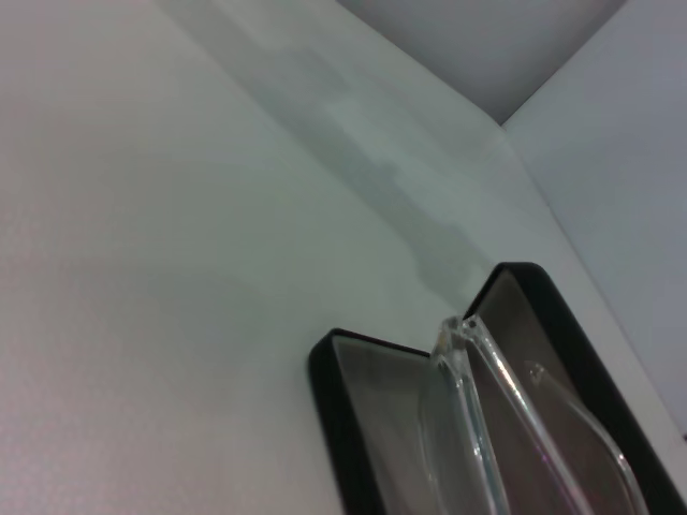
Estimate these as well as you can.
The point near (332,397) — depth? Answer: Somewhere near 225 millimeters.
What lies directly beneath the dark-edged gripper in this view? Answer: A pale, smooth surface lies beneath the gripper.
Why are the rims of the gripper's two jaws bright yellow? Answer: The rims of the jaws are not bright yellow; they are black.
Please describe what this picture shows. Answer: The picture shows a black-rimmed gripper with clear, glossy parts at the lower right, in front of a pale surface with a faint grey streak and plain light grey panels meeting at a corner.
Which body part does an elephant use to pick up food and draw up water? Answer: An elephant uses its trunk to pick up food and draw up water.
